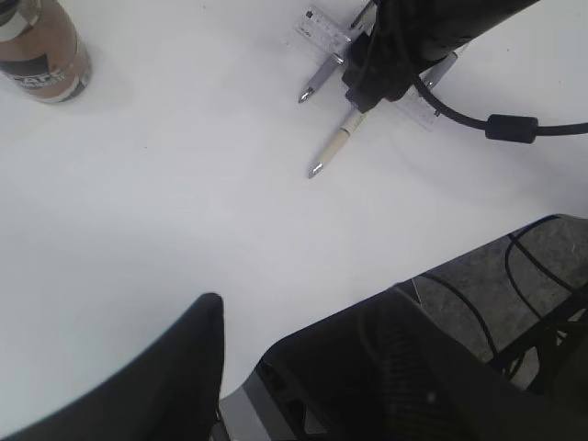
What horizontal-and-vertical displacement aligns the gripper with the coffee located at 43,54? No need to be exact.
Answer:
left: 16 centimeters, then up: 6 centimeters
Robot self-check: advance 30 centimeters in gripper direction; still short of the coffee located at 43,54?
Answer:
no
